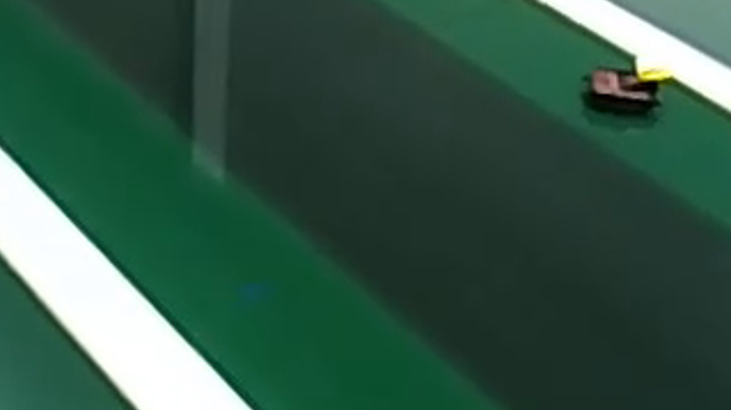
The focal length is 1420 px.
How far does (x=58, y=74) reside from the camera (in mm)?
825

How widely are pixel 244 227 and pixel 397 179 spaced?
198mm

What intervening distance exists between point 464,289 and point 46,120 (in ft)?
0.825

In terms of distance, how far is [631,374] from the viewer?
26.59 inches

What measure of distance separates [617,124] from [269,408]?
1.159 feet

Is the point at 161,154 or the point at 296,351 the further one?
the point at 161,154

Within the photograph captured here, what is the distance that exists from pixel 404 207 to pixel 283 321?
0.237 m

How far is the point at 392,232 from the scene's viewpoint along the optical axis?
2.870ft

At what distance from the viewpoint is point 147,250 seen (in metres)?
0.697

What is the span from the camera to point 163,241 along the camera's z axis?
0.707 metres

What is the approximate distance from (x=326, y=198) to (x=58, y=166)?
22.6cm

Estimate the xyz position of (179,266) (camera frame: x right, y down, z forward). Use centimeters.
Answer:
(-9.0, 3.0, 68.7)

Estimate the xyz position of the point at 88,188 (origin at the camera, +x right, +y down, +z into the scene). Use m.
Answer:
(-0.144, -0.008, 0.739)

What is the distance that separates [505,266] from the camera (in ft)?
2.591

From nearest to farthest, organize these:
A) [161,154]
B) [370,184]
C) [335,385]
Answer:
[335,385] → [161,154] → [370,184]

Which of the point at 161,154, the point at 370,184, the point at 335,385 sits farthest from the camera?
the point at 370,184

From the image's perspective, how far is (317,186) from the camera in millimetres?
948

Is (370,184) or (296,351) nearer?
(296,351)

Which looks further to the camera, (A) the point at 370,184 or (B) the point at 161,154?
(A) the point at 370,184

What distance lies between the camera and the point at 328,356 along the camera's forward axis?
0.633 m

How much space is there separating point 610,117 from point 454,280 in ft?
0.489

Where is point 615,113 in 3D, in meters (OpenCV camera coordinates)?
(0.153, -0.056, 0.874)

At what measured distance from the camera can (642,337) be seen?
2.237ft
